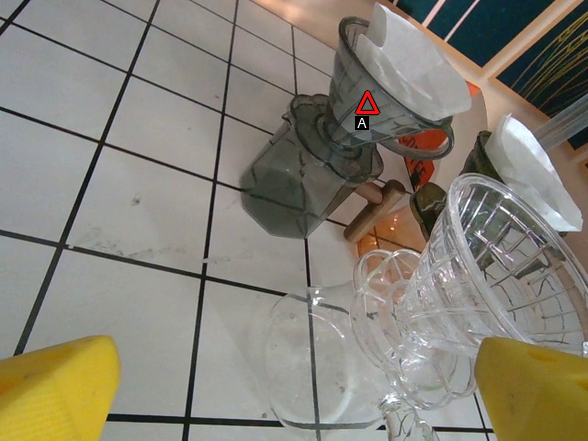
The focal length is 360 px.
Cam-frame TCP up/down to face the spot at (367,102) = up
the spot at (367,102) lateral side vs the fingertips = right
